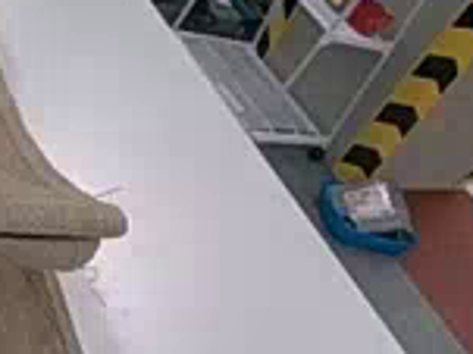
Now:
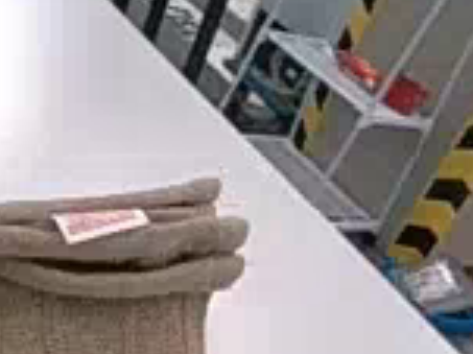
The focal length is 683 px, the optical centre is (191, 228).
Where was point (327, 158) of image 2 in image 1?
[287, 69]
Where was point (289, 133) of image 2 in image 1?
[253, 39]
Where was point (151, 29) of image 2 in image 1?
out of view
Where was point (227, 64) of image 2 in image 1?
out of view
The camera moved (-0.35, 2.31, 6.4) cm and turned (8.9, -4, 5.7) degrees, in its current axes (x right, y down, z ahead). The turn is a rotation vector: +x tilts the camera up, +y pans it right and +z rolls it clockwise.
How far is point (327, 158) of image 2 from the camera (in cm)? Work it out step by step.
Same point in image 1: (287, 69)
Lens distortion: small
Corrected for the turn = (287, 69) rotated by (-8.9, 4, -5.7) degrees = (322, 166)
Parallax in y = 166 - 158 = 8 px, too small to triangulate
Estimated depth ≈ 252.4 cm
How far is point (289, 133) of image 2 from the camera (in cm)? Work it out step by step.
Same point in image 1: (253, 39)
Lens distortion: small
Corrected for the turn = (253, 39) rotated by (-8.9, 4, -5.7) degrees = (285, 141)
Parallax in y = 141 - 133 = 8 px, too small to triangulate
Estimated depth ≈ 266.7 cm
